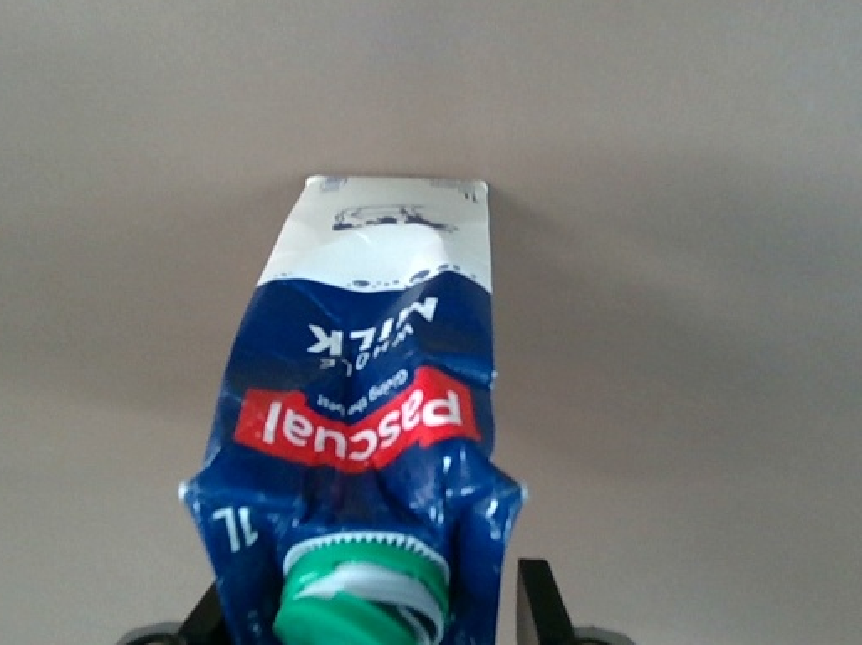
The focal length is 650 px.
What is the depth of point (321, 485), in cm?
11.3
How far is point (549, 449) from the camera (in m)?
0.329
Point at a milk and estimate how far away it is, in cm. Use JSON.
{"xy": [368, 402], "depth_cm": 13.2}
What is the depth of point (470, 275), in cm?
17.4
